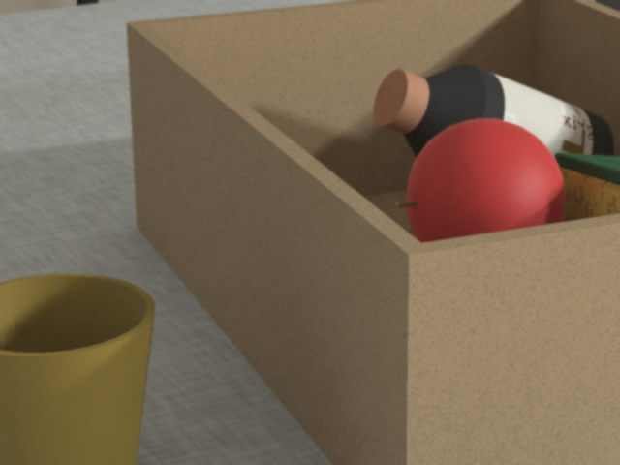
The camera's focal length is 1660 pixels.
Input: Please tell me the depth of pixel x=313, y=201 as seen from the camera. Report lengths in cm. Roughly is fine. Don't use digits.
Output: sixty-six centimetres
Input: What's the camera depth reading for pixel x=217, y=282 in cm? Roughly is fine. Don't use digits.
Output: eighty-one centimetres
Input: What's the camera's distance to pixel x=506, y=184 in cm? Roughly is fine. Don't use digits.
Output: seventy centimetres
